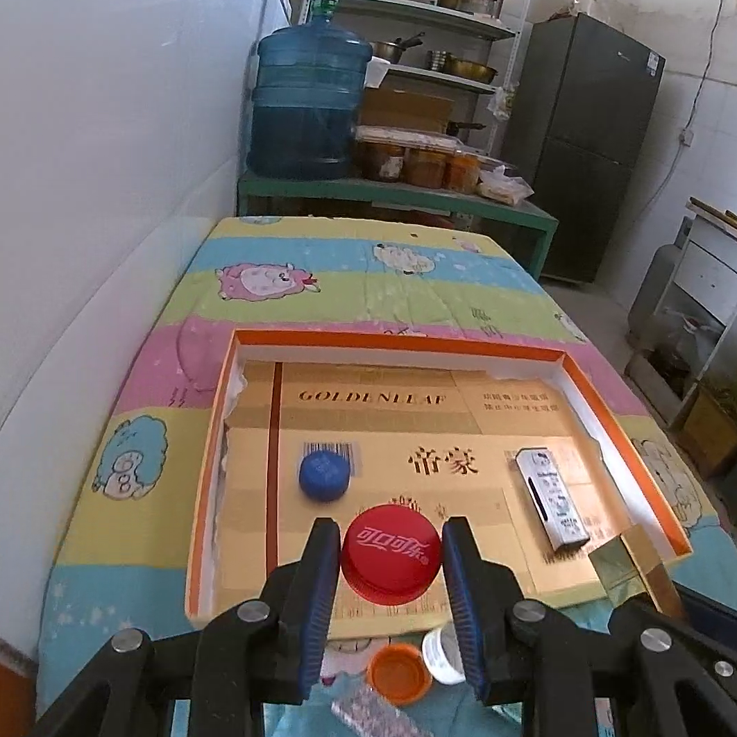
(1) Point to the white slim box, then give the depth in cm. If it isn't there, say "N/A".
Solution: (552, 495), 26.9 cm
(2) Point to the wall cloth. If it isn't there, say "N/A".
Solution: N/A
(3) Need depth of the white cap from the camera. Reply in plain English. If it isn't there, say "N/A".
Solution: Approximately 17.4 cm.
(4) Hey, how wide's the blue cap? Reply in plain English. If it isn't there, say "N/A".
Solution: 3.0 cm
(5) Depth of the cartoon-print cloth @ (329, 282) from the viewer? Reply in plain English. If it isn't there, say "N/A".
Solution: 47.8 cm from the camera.
